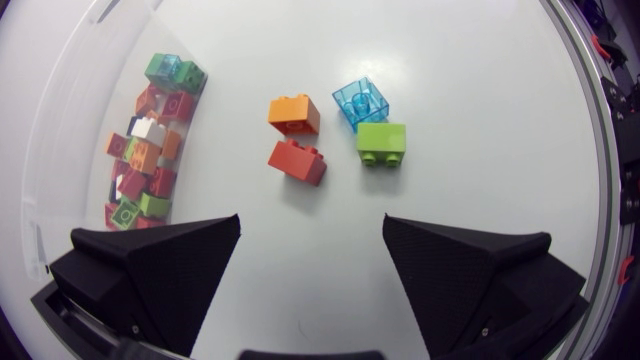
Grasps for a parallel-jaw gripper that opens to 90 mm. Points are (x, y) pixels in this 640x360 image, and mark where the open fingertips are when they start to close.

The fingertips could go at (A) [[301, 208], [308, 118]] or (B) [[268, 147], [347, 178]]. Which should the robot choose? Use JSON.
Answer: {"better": "B", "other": "blocked"}

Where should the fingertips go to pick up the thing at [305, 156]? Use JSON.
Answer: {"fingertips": [[267, 167], [344, 162]]}

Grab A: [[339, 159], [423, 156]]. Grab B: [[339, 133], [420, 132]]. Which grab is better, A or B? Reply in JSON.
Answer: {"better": "A", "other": "blocked"}

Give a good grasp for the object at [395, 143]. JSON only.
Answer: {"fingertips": [[380, 121], [381, 181]]}

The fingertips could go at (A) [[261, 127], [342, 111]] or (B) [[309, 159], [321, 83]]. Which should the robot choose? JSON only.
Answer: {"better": "A", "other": "blocked"}

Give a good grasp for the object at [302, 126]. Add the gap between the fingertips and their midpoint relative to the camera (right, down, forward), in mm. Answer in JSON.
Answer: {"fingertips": [[271, 132], [328, 108]], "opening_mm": 53, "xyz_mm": [-9, -36, 186]}

